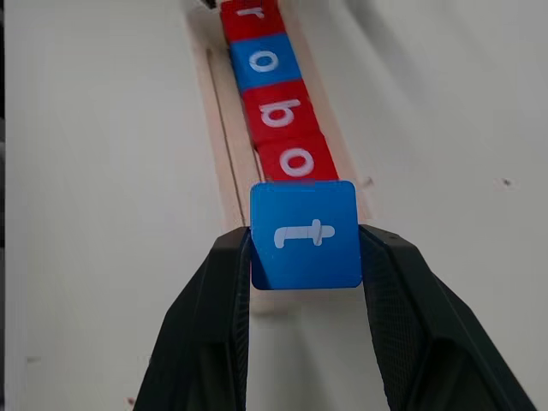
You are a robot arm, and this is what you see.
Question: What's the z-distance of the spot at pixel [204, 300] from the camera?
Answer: 6.5 cm, roughly.

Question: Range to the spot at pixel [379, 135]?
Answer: The depth is 16.5 cm.

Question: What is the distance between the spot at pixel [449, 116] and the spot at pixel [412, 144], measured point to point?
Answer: Just about 2.7 cm.

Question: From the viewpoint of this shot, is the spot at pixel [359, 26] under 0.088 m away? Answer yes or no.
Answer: No

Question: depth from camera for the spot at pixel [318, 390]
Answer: Approximately 12.4 cm.

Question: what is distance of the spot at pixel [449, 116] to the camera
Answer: Depth: 17.0 cm.

